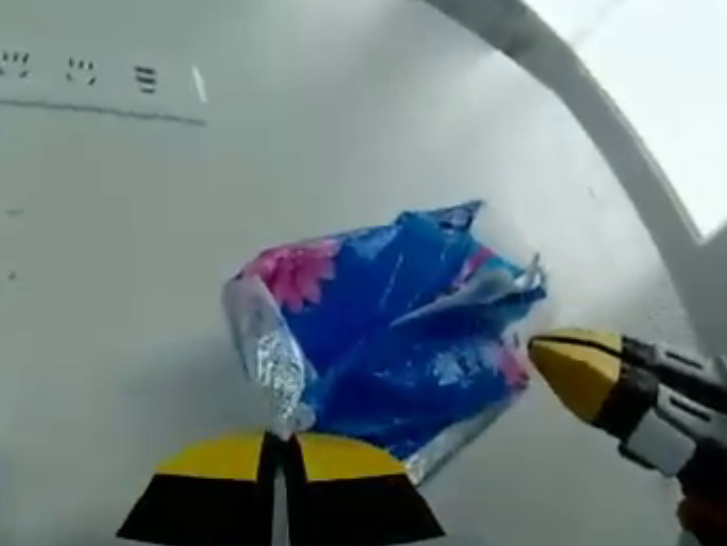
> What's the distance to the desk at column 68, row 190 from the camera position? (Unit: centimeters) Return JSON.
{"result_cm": 16.9}
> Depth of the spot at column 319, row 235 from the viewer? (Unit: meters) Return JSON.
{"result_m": 0.247}
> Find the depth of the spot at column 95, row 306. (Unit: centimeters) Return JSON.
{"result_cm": 15.6}
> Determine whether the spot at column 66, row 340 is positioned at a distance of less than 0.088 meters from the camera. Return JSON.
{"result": false}
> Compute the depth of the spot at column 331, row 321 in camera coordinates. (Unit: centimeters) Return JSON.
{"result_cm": 12.5}
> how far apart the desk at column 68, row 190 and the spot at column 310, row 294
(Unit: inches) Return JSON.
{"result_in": 5.2}
